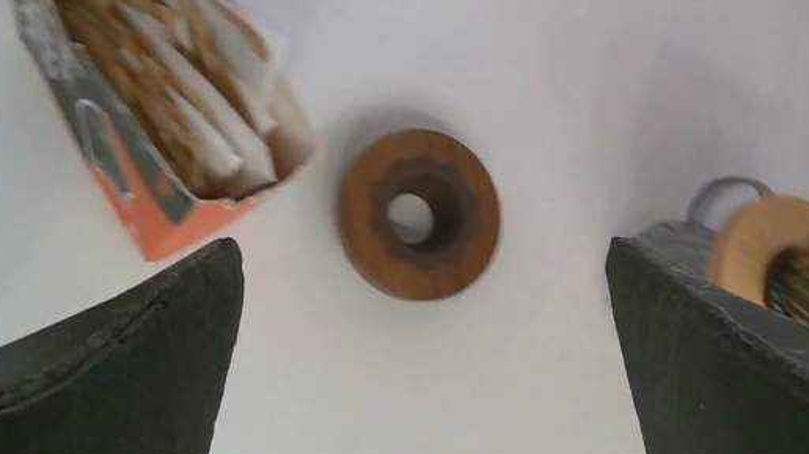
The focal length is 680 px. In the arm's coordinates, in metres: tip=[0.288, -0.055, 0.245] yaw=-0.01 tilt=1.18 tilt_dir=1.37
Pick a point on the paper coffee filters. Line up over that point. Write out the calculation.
Paper coffee filters: pixel (164, 63)
Where the gripper would land: (242, 310)
Offset right in the picture ≈ -0.055 m
Offset up in the picture ≈ 0.085 m
Picture right, in the arm's axes = (cos(yaw), sin(yaw)) = (cos(-0.01), sin(-0.01)) = (1.000, -0.010)
Picture up, in the arm's axes = (-sin(yaw), cos(yaw)) = (0.010, 1.000)
Move = offset right × picture right + offset up × picture up = -0.055 × (1.000, -0.010) + 0.085 × (0.010, 1.000) = (-0.054, 0.086) m
Target = tip + move = (0.288, -0.055) + (-0.054, 0.086) = (0.234, 0.031) m
Length of the move = √((-0.054)² + 0.086²) = 0.102 m
Lined up before moving (within 0.02 m)? 0.102 ≥ 0.02, so no
